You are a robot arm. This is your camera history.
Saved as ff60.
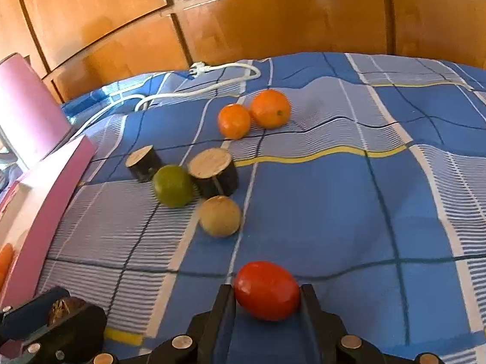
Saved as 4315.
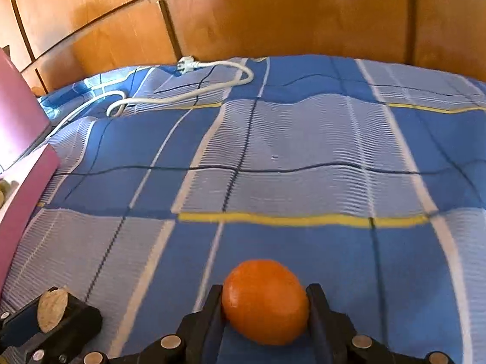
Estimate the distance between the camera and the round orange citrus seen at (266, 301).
9.8cm

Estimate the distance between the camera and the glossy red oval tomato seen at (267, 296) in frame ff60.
10.9cm

